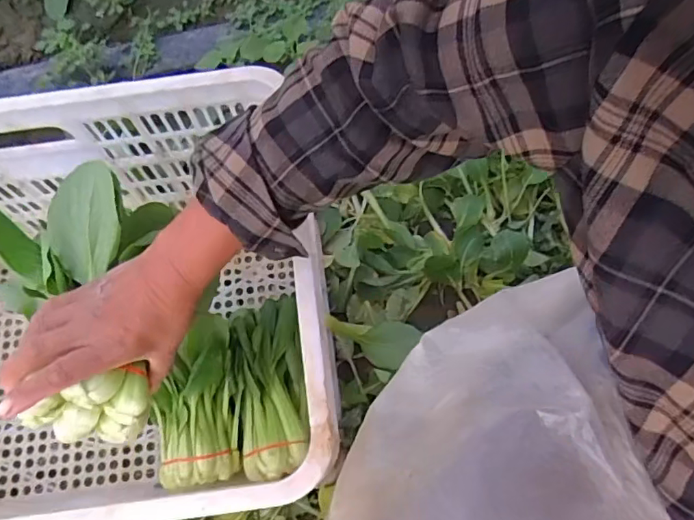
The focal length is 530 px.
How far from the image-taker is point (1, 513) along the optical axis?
682mm

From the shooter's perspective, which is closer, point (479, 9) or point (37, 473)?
point (479, 9)

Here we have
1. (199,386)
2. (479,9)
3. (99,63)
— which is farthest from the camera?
(99,63)

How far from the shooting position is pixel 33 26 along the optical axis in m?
0.999

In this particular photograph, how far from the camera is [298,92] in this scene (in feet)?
1.171

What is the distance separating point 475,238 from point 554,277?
308 mm

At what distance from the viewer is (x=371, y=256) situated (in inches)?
31.72

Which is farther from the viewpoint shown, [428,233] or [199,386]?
[428,233]

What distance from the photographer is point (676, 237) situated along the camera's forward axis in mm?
243

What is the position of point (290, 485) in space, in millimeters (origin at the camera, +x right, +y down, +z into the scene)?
(-43, 171, 402)

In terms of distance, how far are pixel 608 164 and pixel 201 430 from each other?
553 millimetres

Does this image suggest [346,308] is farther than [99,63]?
No

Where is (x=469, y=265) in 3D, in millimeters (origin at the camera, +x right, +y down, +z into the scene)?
(175, 7, 755)

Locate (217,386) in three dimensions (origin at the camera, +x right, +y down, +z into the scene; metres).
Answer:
(-0.160, 0.156, 0.655)

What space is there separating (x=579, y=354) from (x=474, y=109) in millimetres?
240

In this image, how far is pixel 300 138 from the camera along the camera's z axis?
0.358 meters

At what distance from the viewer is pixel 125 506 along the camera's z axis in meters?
0.397

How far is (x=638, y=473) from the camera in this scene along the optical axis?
37.6cm

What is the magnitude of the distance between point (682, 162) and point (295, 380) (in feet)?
1.734

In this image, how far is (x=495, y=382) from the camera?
426 mm

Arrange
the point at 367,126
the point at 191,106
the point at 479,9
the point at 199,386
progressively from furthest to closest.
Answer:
the point at 199,386 > the point at 191,106 > the point at 367,126 > the point at 479,9

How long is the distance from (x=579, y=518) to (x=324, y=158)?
0.295m

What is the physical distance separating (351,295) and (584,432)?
0.449m
